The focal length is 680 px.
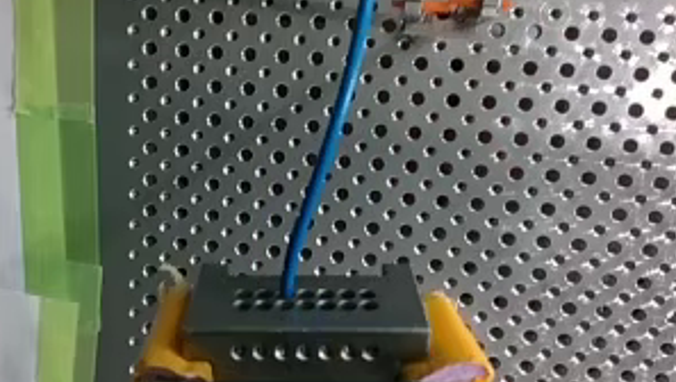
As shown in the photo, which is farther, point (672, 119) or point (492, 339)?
point (492, 339)

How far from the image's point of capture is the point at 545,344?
42.7 cm

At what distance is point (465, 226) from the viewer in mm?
416

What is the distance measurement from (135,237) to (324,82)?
155 mm

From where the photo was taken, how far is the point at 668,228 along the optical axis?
16.13 inches

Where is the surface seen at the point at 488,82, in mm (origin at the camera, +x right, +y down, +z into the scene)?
(85, -61, 399)

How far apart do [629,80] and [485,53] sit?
0.080m

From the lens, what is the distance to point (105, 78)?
1.350 feet

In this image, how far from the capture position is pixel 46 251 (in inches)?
17.12

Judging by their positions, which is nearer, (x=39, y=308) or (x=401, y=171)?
(x=401, y=171)

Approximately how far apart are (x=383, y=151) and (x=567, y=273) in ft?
0.436

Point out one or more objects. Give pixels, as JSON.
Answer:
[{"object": "grey connector block", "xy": [306, 308]}, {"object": "blue cable", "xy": [340, 114]}]

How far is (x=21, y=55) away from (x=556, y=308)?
36.0 cm

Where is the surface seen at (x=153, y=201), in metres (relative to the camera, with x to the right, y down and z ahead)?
(-0.116, 0.006, 0.424)

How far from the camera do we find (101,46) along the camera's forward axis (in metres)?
0.408

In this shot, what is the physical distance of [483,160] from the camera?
40.7 centimetres

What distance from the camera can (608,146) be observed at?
403mm
